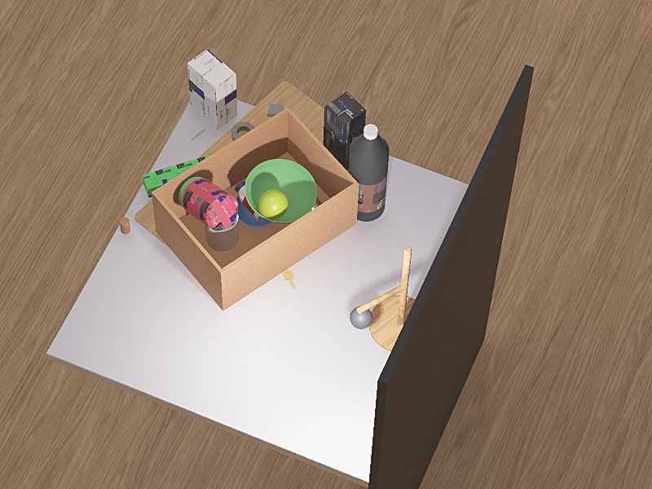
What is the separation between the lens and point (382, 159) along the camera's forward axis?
4321 mm

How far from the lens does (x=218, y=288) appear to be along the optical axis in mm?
4322

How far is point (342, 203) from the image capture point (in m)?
4.385

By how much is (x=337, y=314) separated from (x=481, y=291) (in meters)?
0.462

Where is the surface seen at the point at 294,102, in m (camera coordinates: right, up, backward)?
(-0.075, 0.339, -4.683)

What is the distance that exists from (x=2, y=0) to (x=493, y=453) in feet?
6.513

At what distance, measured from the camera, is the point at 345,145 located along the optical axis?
4.482 metres

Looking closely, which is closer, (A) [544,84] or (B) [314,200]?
(B) [314,200]

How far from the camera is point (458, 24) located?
5.707 m

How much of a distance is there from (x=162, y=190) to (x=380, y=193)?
491mm

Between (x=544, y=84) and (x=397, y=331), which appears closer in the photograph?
(x=397, y=331)

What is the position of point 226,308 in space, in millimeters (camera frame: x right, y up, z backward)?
(-222, -143, -4391)

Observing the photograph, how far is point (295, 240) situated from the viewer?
4367 mm

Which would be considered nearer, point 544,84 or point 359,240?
point 359,240

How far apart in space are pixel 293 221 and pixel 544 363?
3.478 ft

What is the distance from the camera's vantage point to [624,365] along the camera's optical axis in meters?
5.142

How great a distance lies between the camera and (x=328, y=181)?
448.8cm
